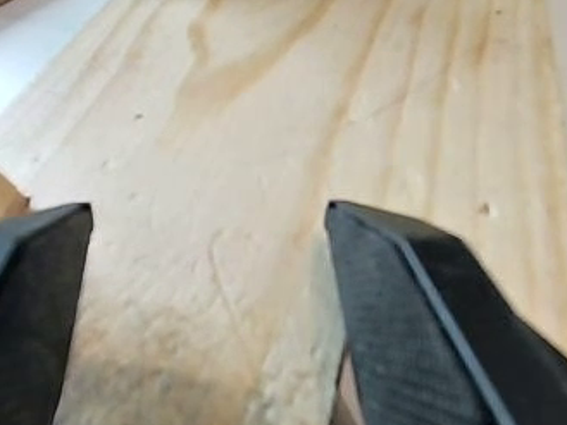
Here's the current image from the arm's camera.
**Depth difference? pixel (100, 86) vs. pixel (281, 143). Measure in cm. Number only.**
2.7

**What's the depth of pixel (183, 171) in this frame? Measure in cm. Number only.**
12.5

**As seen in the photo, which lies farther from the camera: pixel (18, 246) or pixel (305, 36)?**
pixel (305, 36)

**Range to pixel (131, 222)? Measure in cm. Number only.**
11.5

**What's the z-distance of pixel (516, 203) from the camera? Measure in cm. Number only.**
11.3

